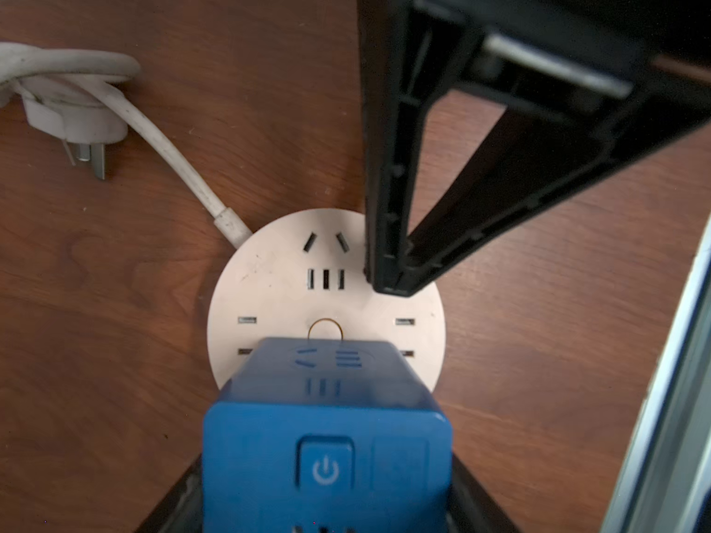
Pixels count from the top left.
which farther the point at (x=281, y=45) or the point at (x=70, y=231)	The point at (x=281, y=45)
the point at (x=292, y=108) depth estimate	171 millimeters
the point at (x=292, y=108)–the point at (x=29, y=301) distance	159 millimeters
